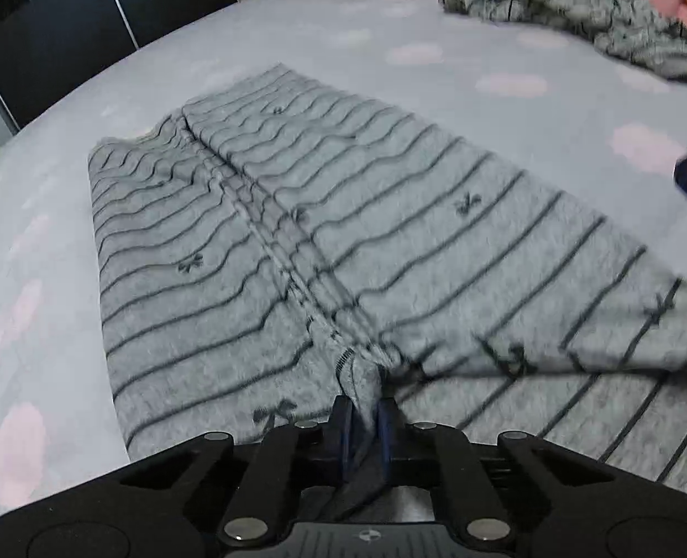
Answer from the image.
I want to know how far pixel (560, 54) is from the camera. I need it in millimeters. 380 mm
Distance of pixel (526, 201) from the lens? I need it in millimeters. 201 mm
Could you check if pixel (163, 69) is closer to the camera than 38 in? yes
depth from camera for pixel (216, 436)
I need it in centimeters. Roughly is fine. 9 cm
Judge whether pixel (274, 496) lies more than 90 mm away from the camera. no
